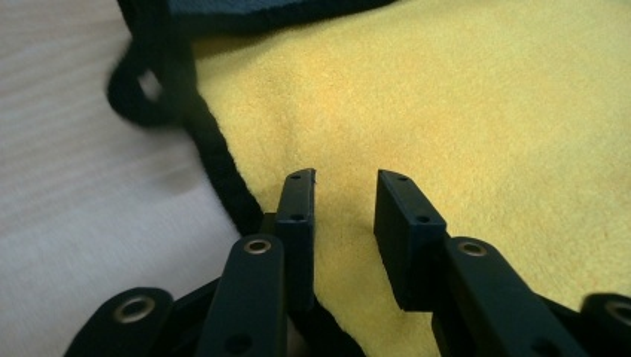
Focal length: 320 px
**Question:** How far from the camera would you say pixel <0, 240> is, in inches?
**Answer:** 3.8 in

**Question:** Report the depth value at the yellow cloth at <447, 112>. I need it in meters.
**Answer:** 0.150 m

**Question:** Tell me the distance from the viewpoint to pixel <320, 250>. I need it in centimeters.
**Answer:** 9.5 cm

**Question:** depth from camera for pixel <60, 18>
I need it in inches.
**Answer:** 5.5 in

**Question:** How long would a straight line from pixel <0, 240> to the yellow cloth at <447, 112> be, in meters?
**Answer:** 0.171 m

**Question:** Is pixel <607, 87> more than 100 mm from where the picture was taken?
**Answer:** yes

